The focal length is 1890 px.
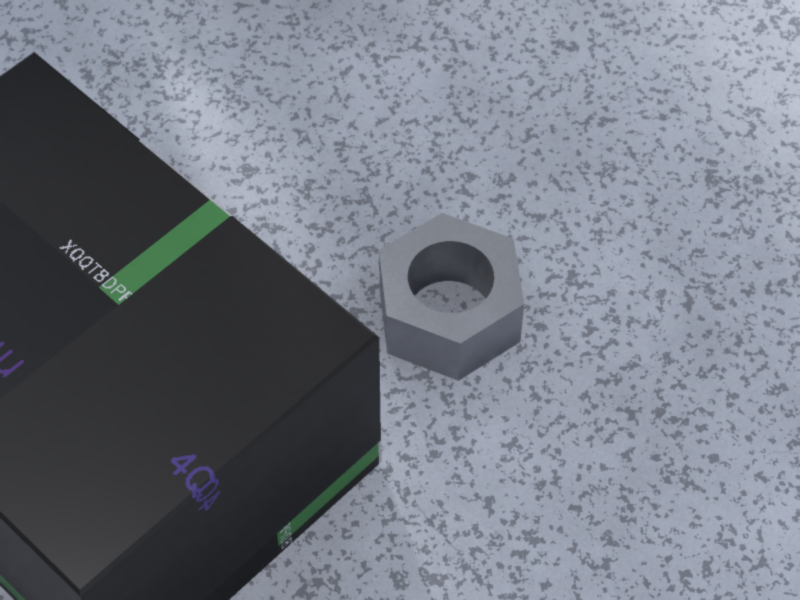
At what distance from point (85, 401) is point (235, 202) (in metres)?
0.108

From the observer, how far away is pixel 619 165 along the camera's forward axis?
480mm

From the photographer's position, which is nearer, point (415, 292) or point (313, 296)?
point (313, 296)

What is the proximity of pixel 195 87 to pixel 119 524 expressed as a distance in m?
0.164

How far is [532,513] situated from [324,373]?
7.2 cm

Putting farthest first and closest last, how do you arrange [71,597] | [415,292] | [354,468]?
1. [415,292]
2. [354,468]
3. [71,597]

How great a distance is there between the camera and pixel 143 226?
40.2cm

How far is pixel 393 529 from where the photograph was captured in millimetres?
424

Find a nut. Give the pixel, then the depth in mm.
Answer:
[455, 261], 453 mm

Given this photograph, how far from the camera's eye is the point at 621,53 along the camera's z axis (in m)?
0.501

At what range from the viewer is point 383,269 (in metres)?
0.442

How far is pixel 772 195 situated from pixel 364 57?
0.370ft

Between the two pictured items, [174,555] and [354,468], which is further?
[354,468]

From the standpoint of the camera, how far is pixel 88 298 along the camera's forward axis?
0.392 meters

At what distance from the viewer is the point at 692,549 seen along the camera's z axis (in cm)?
42.1

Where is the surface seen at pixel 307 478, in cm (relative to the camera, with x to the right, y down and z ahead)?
(-2.0, 3.8, 40.5)

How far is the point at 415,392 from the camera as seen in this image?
443 millimetres

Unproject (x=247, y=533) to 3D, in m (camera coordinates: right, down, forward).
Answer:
(-0.032, 0.049, 0.398)
